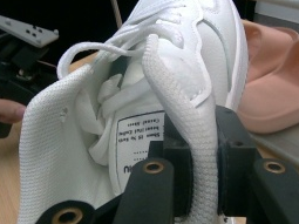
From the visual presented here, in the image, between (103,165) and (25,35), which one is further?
(25,35)

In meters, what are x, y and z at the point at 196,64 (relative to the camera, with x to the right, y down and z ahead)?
(0.019, -0.019, 0.100)

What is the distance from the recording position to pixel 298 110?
31.2 centimetres

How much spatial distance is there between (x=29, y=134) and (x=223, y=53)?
0.342 ft

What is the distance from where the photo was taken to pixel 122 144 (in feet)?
0.408

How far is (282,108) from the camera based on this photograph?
317mm

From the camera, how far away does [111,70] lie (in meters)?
0.149

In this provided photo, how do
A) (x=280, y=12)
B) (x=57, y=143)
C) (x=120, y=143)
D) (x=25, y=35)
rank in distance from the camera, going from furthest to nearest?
(x=280, y=12)
(x=25, y=35)
(x=120, y=143)
(x=57, y=143)

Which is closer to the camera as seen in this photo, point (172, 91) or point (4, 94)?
point (172, 91)

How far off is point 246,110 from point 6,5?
855 millimetres

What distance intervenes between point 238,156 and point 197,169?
0.014 metres

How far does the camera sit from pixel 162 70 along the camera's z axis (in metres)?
0.088

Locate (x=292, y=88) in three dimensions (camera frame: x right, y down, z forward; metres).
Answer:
(0.204, -0.034, 0.344)

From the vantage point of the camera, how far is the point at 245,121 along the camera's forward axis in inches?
12.72

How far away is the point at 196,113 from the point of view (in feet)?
0.274

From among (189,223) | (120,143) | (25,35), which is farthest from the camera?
(25,35)

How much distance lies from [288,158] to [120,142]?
0.828 feet

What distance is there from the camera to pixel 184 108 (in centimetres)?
8.4

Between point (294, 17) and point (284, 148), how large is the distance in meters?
1.690

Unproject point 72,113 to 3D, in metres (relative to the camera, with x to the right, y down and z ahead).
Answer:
(-0.033, 0.001, 0.115)

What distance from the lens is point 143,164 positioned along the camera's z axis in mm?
73

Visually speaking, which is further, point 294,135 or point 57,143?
point 294,135

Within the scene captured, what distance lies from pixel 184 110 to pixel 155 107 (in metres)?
0.036
